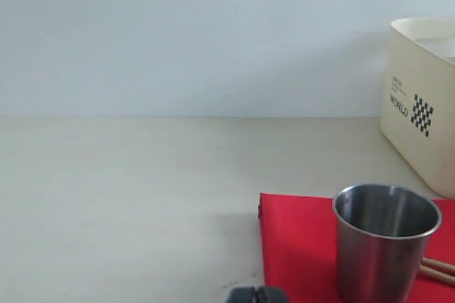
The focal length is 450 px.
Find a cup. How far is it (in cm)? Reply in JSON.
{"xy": [387, 222], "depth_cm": 35.7}
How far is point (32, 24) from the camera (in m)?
0.587
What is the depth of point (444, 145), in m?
0.471
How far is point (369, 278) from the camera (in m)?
0.322
